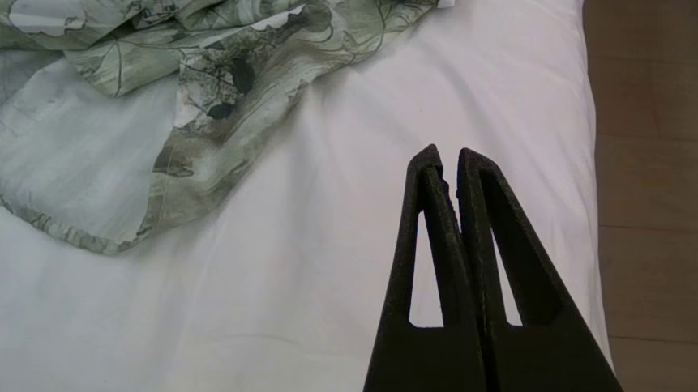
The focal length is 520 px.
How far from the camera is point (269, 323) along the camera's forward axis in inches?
11.48

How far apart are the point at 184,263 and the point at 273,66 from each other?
13.9 centimetres

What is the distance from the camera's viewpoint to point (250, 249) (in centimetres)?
31.2

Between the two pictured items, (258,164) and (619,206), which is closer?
(258,164)

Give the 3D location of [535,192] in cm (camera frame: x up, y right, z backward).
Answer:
(0.2, 11.9, -32.1)

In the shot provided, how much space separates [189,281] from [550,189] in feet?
0.740

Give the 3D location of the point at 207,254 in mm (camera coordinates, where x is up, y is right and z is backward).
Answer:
(-34, -80, -314)

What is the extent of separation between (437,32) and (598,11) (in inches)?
38.02

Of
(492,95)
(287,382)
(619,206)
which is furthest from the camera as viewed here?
(619,206)

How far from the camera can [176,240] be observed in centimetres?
31.9

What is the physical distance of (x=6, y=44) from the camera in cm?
36.5

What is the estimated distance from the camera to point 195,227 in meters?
0.321

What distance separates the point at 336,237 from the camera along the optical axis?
30.9 cm

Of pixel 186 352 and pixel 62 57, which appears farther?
pixel 62 57

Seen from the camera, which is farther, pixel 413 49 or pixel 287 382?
pixel 413 49

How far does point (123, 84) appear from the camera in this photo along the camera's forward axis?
1.224ft

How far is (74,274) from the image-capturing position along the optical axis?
12.51 inches

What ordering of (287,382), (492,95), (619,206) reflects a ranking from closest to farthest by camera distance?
(287,382) < (492,95) < (619,206)

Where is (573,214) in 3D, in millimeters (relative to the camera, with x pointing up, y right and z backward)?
(-12, 144, -319)

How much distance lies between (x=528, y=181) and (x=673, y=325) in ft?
2.412

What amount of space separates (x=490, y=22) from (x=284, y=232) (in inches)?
8.79

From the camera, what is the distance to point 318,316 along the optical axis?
29.0 centimetres

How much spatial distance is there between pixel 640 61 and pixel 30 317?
117.0 cm
